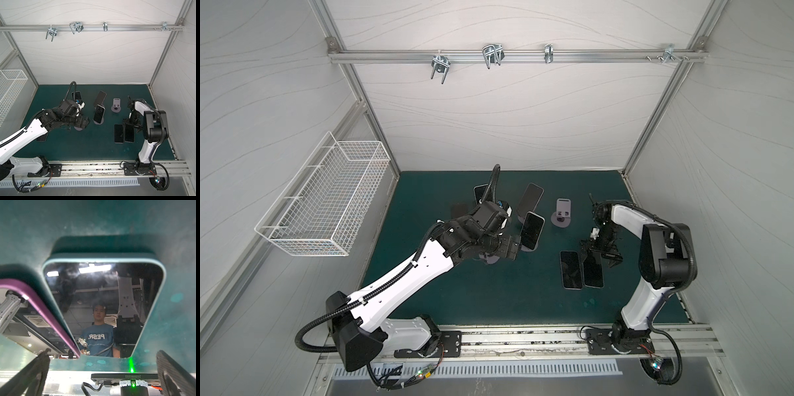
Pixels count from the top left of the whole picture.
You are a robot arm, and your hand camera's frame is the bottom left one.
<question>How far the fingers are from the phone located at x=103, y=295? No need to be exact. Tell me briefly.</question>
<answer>Looks like 5 centimetres.</answer>
